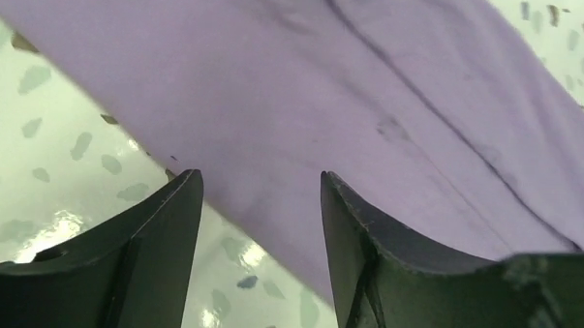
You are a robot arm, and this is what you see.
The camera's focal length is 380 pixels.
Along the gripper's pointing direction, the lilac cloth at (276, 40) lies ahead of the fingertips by 0.104 meters.
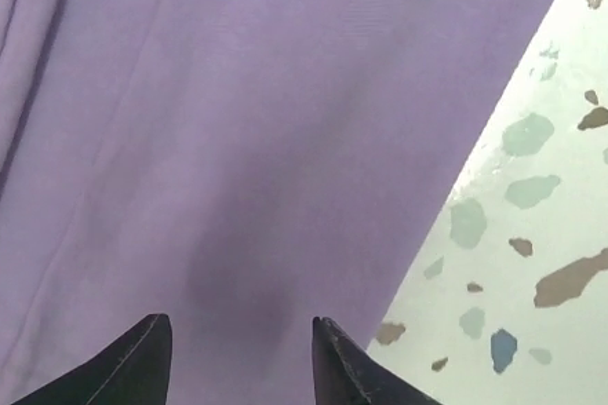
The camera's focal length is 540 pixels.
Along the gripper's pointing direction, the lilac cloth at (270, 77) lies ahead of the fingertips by 0.064 meters.
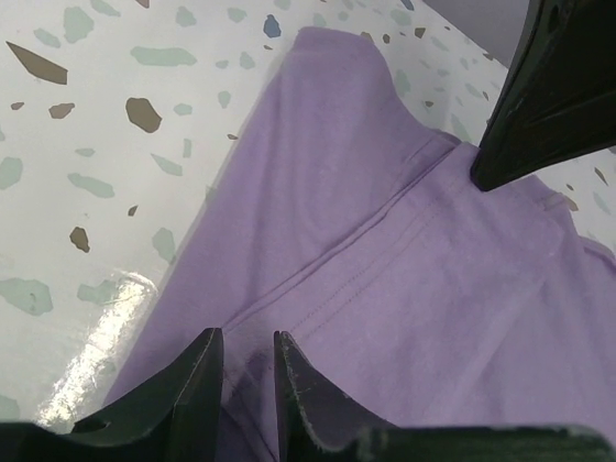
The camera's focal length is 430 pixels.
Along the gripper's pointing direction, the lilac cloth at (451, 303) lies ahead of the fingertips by 0.046 meters.
